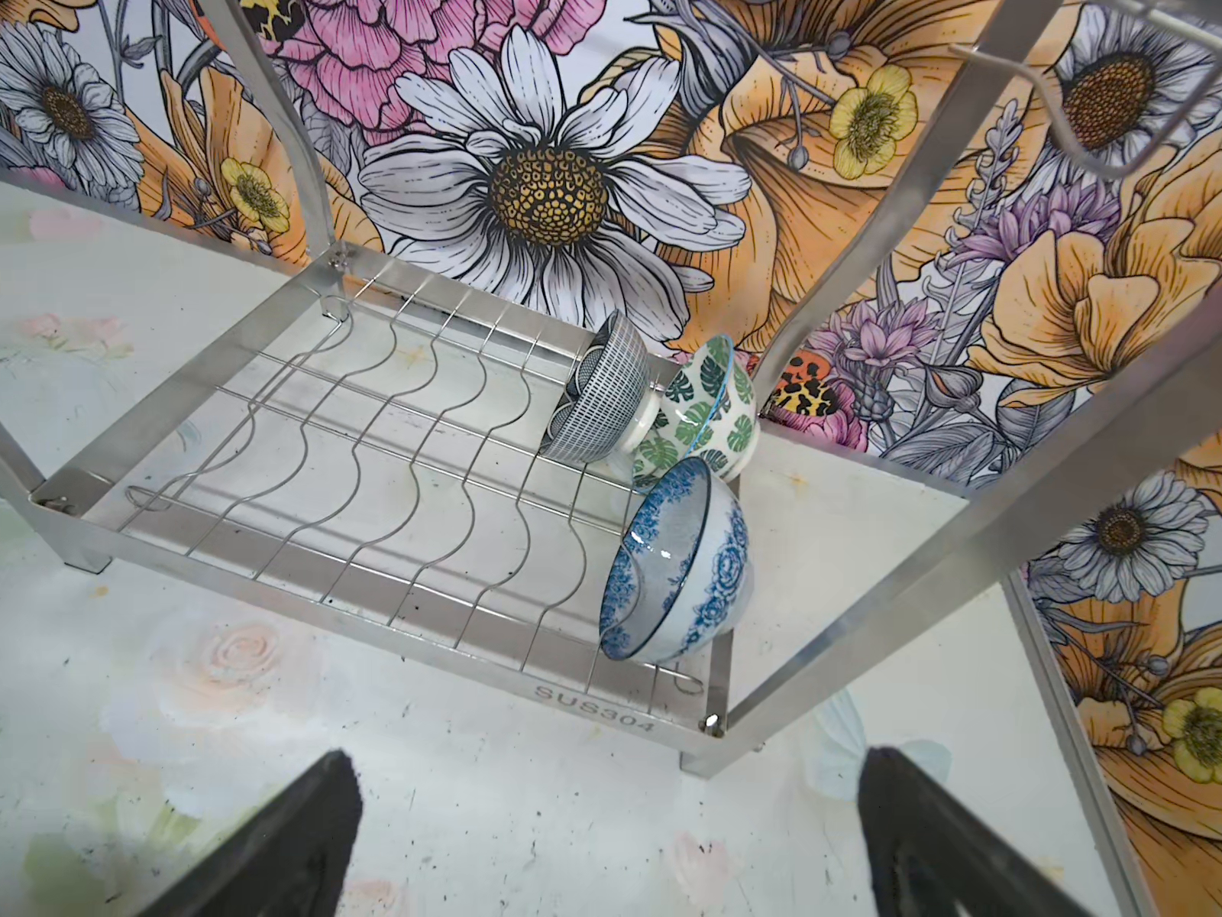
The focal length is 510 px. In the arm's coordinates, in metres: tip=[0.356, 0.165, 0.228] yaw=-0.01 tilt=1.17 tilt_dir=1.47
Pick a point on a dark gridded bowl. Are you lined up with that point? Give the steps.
Dark gridded bowl: at (602, 392)
Spot straight below the gripper: (506, 882)
Error right in the image ≈ 0.024 m
Error up in the image ≈ 0.232 m
Image right, in the arm's axes = (cos(yaw), sin(yaw)) = (cos(-0.01), sin(-0.01)) = (1.000, -0.010)
Image up, in the arm's axes = (-sin(yaw), cos(yaw)) = (0.010, 1.000)
Move = error right · image right + error up · image up = 0.024 · (1.000, -0.010) + 0.232 · (0.010, 1.000) = (0.026, 0.232) m
Target = tip + move = (0.356, 0.165) + (0.026, 0.232) = (0.382, 0.397) m
Distance to move = √(0.026² + 0.232²) = 0.233 m
Lined up (within 0.02 m)? 0.233 ≥ 0.02, so no
